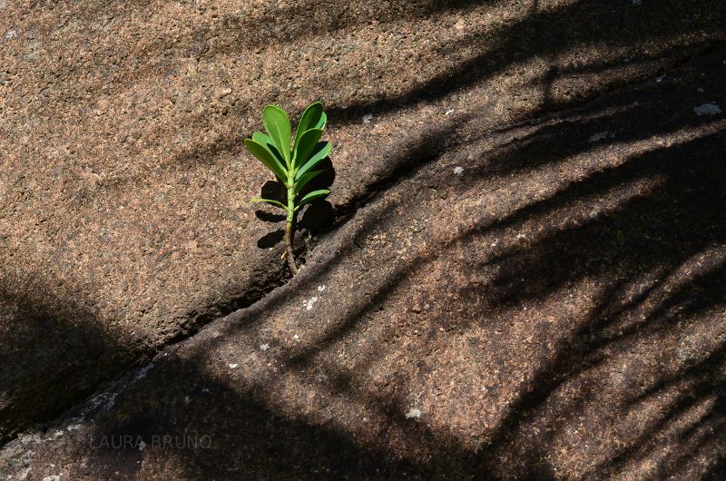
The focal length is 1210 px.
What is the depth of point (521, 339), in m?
1.013
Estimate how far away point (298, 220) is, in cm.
111.1
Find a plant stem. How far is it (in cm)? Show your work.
Position in the image: (290, 228)
Opposite edges: (289, 179), (293, 275)
Span in the image = √((293 - 289)² + (275 - 179)²) = 96 px
True span ≈ 8.7 cm
Depth = focal length · true span / span in the image = 1210 · 8.7 / 96 = 109.7 cm
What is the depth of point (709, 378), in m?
0.971
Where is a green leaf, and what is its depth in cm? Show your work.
Position in the image: (278, 129)
Opposite edges: (270, 105), (289, 166)
Span in the image = √((289 - 270)² + (166 - 105)²) = 64 px
True span ≈ 5.7 cm
Depth = focal length · true span / span in the image = 1210 · 5.7 / 64 = 107.8 cm
